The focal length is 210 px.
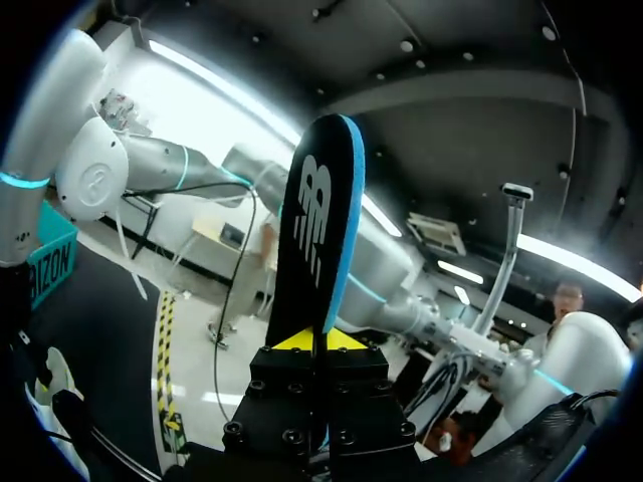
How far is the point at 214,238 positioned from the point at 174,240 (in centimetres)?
79.2

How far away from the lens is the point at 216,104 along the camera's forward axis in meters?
2.243

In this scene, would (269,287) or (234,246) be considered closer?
(234,246)

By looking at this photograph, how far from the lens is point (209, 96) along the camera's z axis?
7.026 feet

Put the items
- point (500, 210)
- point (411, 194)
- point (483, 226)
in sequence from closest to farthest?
point (500, 210) < point (483, 226) < point (411, 194)

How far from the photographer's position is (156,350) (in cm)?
106.2

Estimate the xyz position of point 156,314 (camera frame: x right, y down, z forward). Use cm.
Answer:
(-57.9, 23.6, 54.1)

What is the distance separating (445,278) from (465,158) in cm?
430.3

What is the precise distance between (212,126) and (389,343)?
5.599m

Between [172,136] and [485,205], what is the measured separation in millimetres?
4682

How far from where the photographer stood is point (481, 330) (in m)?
0.495

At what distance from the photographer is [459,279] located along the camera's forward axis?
511.5 centimetres

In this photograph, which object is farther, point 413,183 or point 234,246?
point 413,183

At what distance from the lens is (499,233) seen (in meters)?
2.765

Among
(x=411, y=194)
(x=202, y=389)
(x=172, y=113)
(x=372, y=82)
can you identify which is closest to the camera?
(x=202, y=389)

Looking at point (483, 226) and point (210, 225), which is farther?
point (483, 226)

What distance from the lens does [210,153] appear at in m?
2.413

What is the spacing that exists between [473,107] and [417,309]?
2.310 meters

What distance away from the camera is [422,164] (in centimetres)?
283.8

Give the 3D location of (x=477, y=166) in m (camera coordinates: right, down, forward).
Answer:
(2.053, -1.074, 2.108)

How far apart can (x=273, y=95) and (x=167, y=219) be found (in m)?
2.273

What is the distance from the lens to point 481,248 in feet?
11.145

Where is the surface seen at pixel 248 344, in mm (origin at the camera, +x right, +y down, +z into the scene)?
(-795, 1051, 2006)
